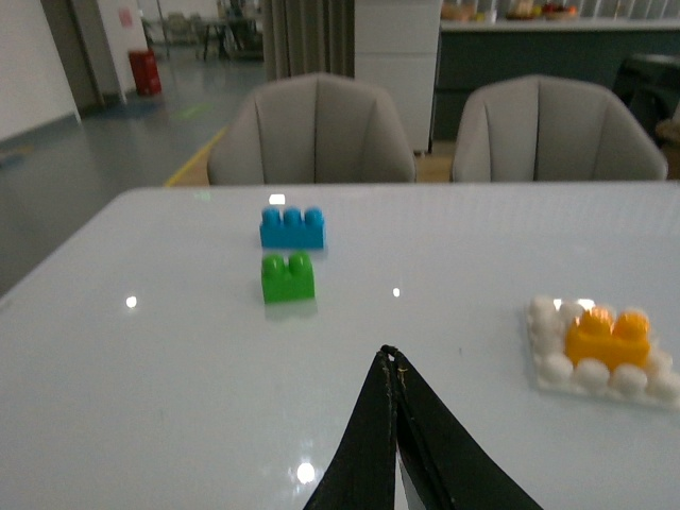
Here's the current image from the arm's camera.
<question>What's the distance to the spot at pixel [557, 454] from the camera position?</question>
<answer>Depth: 34.9 cm.</answer>
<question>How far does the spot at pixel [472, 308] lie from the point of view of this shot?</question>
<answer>51.9 cm, roughly.</answer>
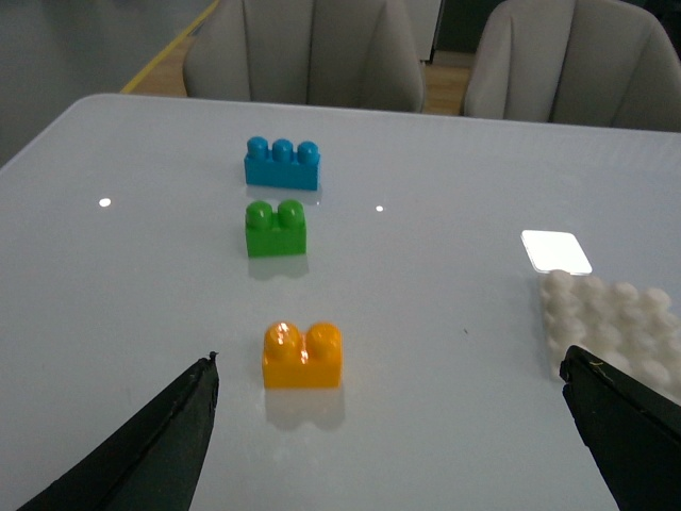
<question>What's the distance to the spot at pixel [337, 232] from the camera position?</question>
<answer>Depth: 52.2 cm.</answer>
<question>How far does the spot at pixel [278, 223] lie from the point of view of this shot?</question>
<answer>46.1 cm, roughly.</answer>
